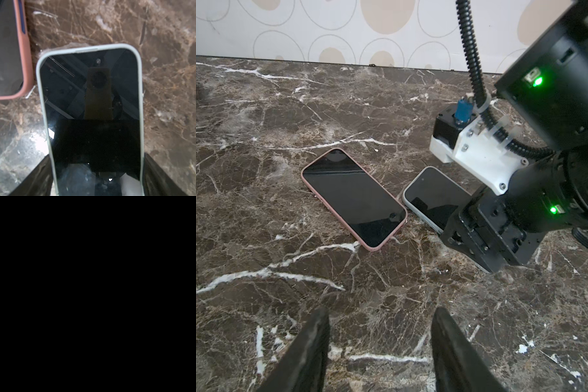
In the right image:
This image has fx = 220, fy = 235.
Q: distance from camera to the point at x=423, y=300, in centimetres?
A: 25.4
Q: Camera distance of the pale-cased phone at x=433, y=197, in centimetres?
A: 31.7
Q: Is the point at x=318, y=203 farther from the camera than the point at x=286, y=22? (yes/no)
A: no
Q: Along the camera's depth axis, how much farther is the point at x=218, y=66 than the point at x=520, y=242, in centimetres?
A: 19.1
